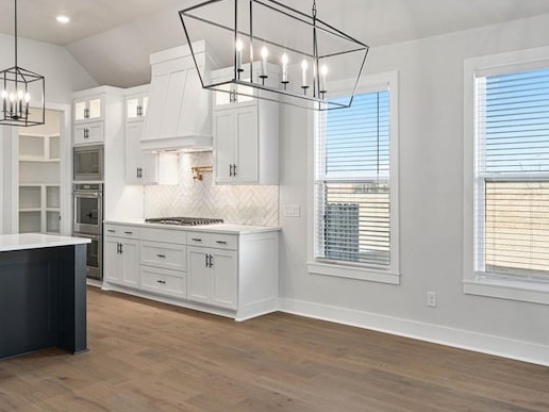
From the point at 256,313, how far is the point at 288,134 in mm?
1861

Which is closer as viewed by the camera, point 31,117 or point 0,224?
point 0,224

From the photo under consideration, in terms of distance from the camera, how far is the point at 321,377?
3.70m

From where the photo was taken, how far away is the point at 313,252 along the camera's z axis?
537 cm

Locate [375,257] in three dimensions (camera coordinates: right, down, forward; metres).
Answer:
(0.94, 0.48, 4.98)

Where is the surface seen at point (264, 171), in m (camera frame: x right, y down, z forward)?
(-0.10, -0.35, 5.46)

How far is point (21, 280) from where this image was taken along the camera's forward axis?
13.8ft

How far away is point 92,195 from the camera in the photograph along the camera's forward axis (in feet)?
22.9

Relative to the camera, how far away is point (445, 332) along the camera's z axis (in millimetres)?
4467

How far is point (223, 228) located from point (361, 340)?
186cm

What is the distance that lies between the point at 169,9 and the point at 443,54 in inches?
111

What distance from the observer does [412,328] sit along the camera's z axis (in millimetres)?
4671

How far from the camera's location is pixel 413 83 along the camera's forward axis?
464 cm

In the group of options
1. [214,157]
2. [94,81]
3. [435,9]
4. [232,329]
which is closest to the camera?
[435,9]

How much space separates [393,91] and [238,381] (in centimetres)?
280

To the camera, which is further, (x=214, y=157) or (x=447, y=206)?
(x=214, y=157)

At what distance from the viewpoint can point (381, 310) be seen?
4883 mm

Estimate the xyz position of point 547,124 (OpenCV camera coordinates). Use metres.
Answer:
(2.04, -0.61, 3.96)

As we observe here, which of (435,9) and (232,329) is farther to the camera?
(232,329)

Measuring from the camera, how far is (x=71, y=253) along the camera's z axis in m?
4.24

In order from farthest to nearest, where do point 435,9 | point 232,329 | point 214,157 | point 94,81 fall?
point 94,81 > point 214,157 > point 232,329 > point 435,9

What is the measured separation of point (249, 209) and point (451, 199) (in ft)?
7.69

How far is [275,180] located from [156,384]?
103 inches
